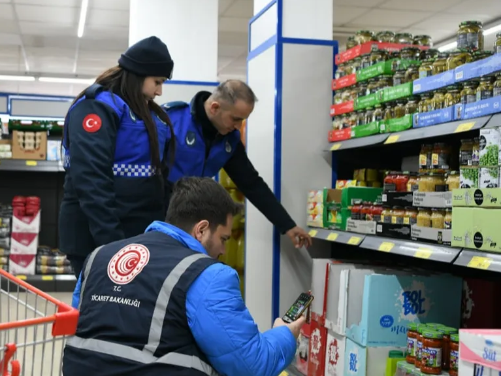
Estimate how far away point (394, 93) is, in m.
2.879
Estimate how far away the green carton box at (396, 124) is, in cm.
285.2
